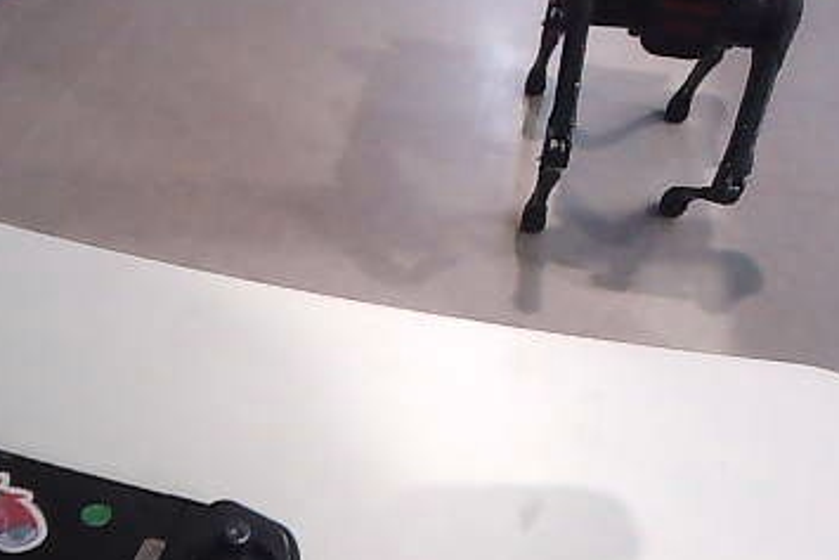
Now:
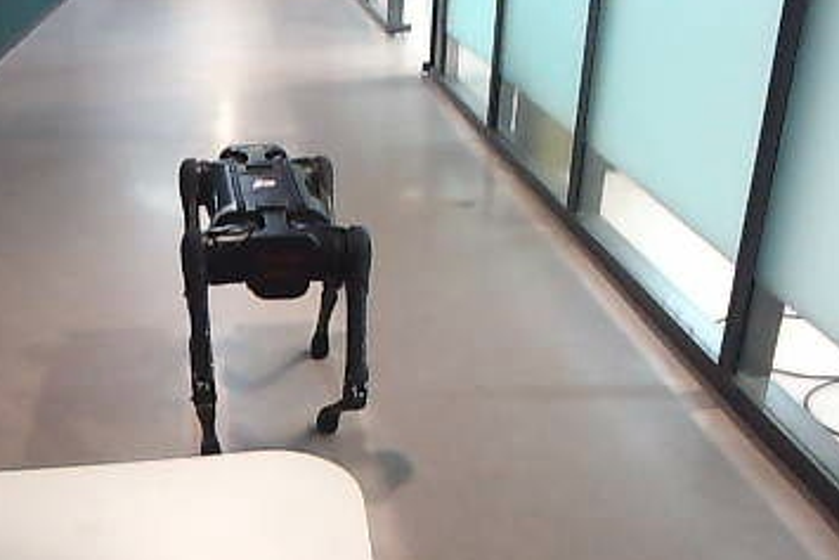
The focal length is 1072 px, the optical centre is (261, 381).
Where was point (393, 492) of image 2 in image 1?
[735, 303]
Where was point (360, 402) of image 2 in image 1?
[730, 197]
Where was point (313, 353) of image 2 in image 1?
[668, 115]
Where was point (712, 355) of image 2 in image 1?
out of view
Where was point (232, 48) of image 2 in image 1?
out of view
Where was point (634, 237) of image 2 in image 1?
out of view
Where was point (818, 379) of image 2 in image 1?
out of view
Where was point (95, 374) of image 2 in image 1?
[418, 95]
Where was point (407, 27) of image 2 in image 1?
out of view
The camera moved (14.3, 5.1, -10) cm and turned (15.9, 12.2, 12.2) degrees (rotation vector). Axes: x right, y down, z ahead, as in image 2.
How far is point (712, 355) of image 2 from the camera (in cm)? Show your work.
In image 1: out of view, so can't triangulate
Estimated depth: about 223.0 cm
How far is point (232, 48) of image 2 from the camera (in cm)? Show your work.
In image 1: out of view, so can't triangulate
Estimated depth: about 568.7 cm
